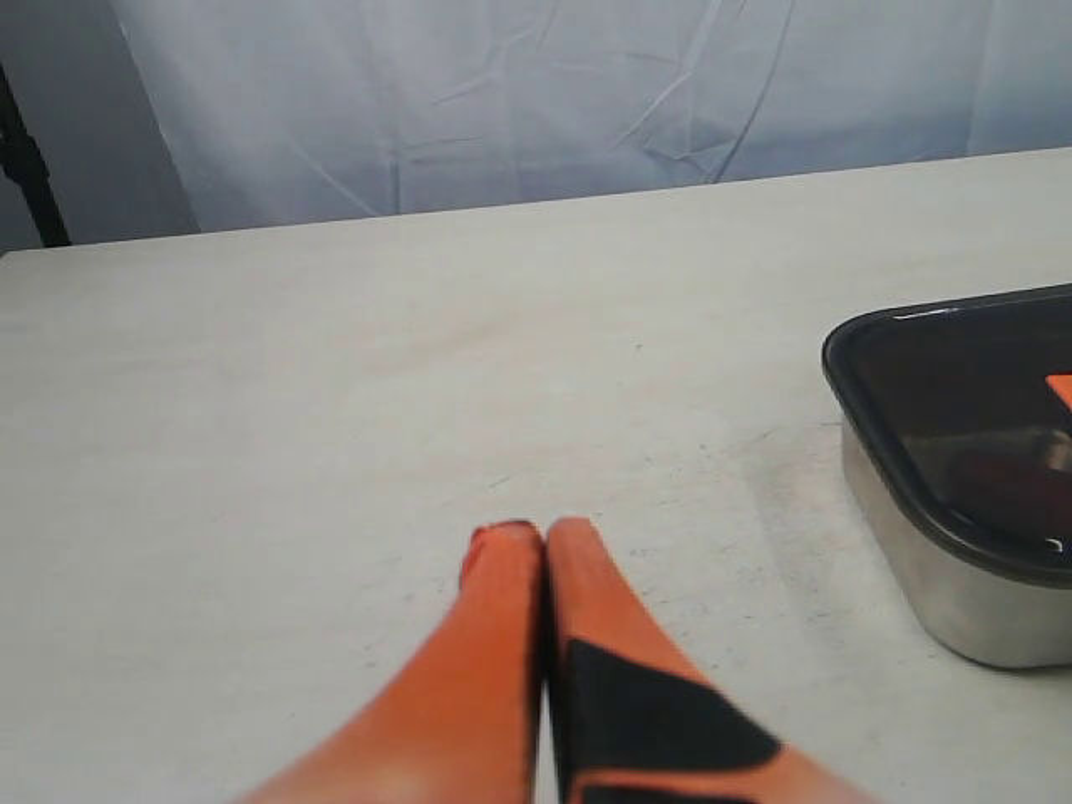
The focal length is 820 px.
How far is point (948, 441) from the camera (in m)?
0.311
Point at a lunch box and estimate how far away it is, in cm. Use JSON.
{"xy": [938, 570], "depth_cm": 29.4}
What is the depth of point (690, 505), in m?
0.379
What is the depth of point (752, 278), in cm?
55.0
